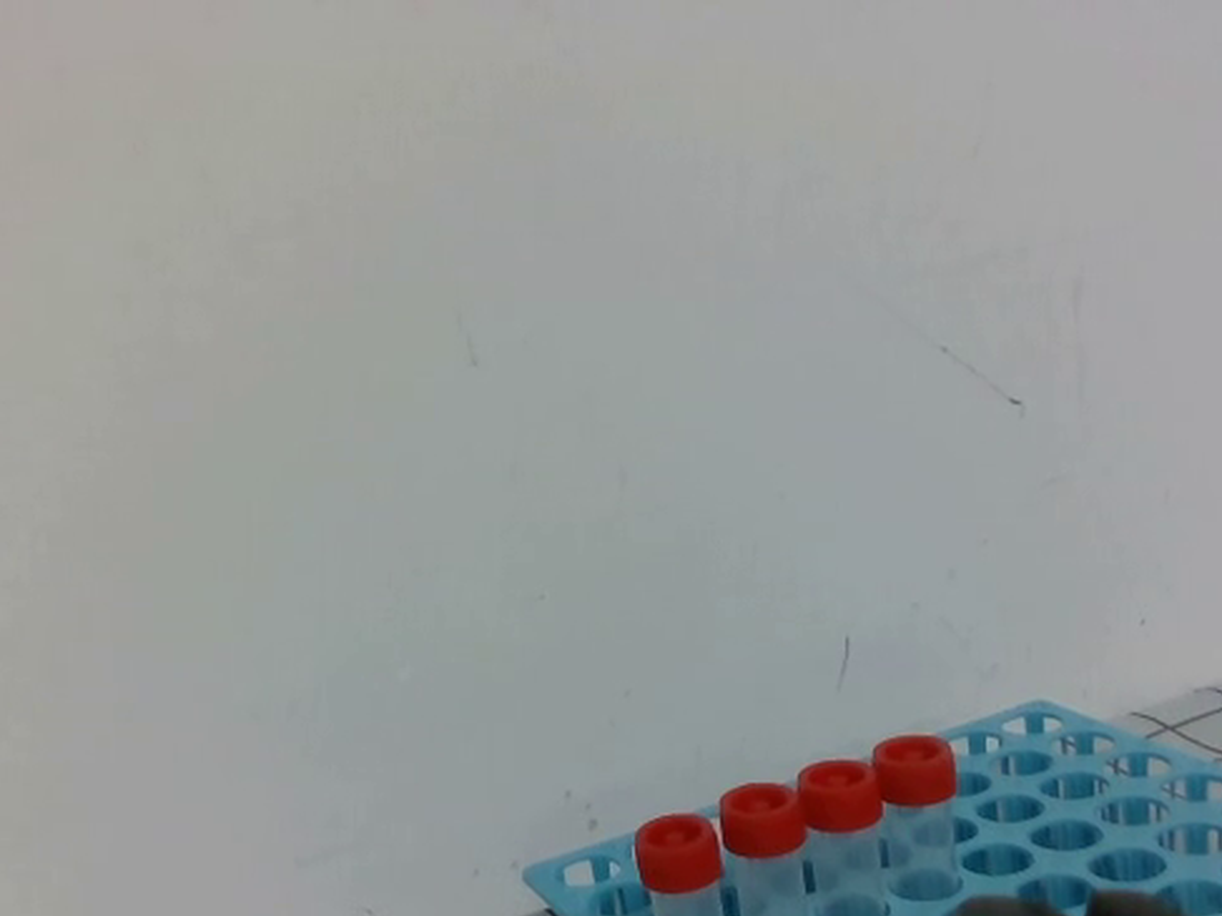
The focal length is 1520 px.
Q1. What is the distance between the camera and the red cap seen at <678, 846>?
[A] 0.304 m [B] 0.498 m
A1. [B] 0.498 m

Q2. What's the actual width across the red cap seen at <678, 846>?
[A] 0.044 m [B] 0.027 m
A2. [B] 0.027 m

